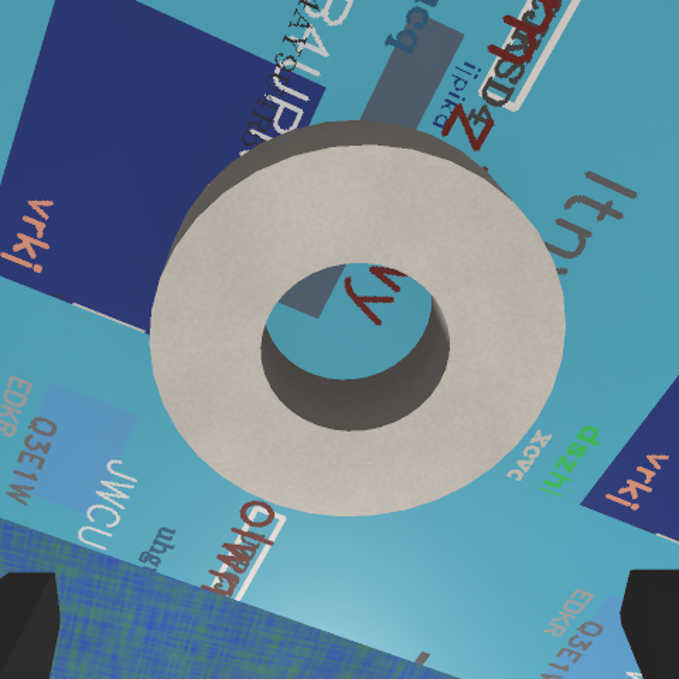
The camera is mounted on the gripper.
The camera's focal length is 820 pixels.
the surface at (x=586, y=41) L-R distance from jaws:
2 inches to the right
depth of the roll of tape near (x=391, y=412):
6 inches
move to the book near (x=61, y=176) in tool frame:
2 inches to the left; 1 inch up; 3 inches forward
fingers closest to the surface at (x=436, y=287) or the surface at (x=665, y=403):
the surface at (x=436, y=287)
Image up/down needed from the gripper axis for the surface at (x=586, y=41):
up
